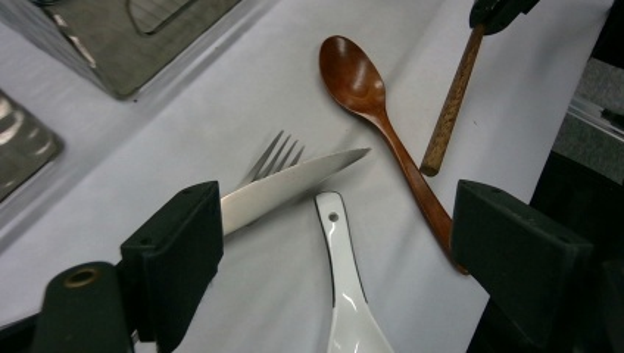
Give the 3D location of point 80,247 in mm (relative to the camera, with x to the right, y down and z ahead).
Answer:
(-132, 40, 181)

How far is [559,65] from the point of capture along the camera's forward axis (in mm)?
266

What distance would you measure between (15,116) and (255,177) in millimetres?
128

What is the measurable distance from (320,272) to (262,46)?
17.4 cm

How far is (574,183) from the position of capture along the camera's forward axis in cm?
27.7

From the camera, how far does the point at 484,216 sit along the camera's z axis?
83mm

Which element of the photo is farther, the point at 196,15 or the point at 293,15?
the point at 293,15

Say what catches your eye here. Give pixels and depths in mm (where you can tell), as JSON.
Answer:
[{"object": "brown spoon", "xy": [353, 81], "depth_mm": 223}, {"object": "stick", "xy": [449, 111]}, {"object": "white ceramic spoon", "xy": [342, 280], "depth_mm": 174}, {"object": "knife", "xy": [295, 181], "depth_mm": 188}, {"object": "fork", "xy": [275, 155], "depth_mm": 207}]

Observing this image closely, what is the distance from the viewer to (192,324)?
17.1cm

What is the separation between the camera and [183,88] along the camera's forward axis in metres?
0.226

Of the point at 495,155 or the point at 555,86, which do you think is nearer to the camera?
the point at 495,155

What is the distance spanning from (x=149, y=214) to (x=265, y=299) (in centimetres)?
8.6

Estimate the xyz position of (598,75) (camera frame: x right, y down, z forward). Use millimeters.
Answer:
(1034, -366, 1145)

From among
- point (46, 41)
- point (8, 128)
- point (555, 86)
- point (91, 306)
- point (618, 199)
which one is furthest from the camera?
point (618, 199)

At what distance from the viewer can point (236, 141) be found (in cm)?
21.4

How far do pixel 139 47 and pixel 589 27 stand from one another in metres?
0.374

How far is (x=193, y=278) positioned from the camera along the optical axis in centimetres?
7.9

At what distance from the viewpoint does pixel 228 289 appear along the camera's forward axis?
0.179 meters
